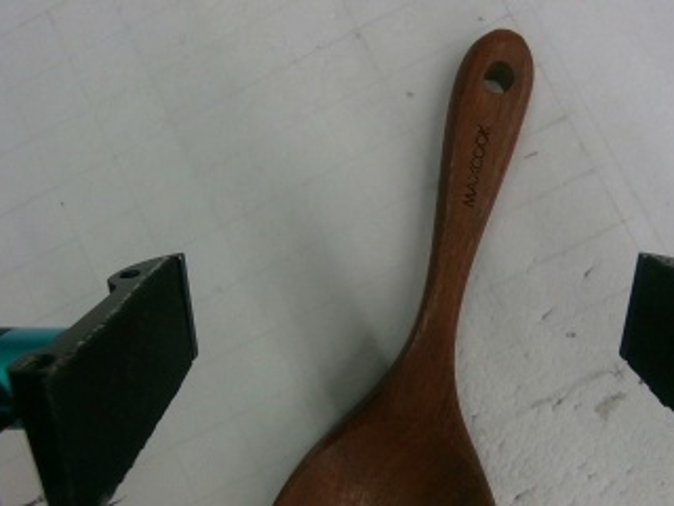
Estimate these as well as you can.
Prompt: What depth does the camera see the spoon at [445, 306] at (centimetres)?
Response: Roughly 13.7 cm.

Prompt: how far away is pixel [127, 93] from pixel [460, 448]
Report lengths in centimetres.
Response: About 15.9 cm, straight-line.

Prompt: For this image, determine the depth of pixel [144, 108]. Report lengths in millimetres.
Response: About 158 mm from the camera.

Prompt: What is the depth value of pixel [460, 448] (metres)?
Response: Its depth is about 0.136 m.

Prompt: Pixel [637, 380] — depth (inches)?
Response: About 5.5 in.

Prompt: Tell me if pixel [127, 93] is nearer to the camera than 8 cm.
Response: no

